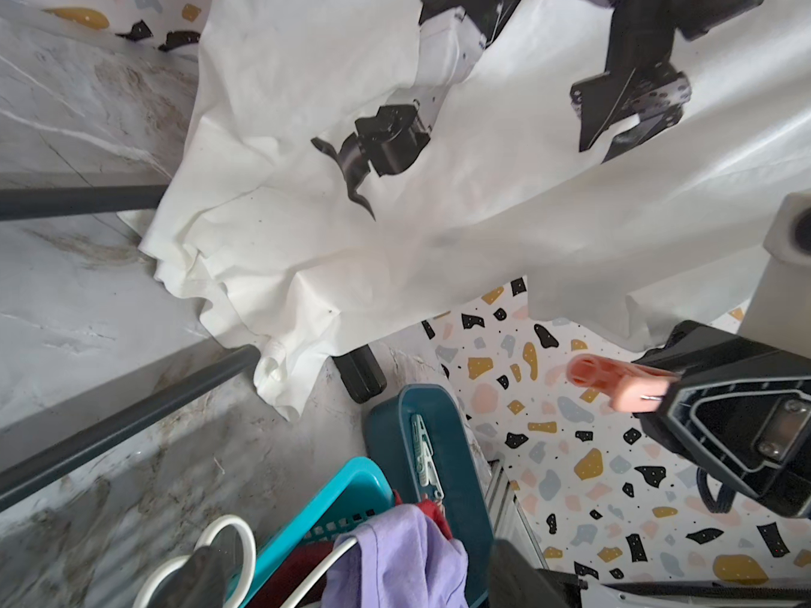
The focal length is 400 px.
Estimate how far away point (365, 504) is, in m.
0.338
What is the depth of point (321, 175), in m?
0.384
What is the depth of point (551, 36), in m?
0.260
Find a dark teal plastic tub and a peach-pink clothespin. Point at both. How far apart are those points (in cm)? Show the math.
Dark teal plastic tub: pixel (426, 401), depth ≈ 58.0 cm
Peach-pink clothespin: pixel (630, 383), depth ≈ 16.4 cm
Gap in the image plane ≈ 7.2 cm
Depth gap = 58.0 - 16.4 = 41.6 cm
Total distance = √(gap in the image plane² + depth gap²) = √(7.2² + 41.6²) = 42.2 cm
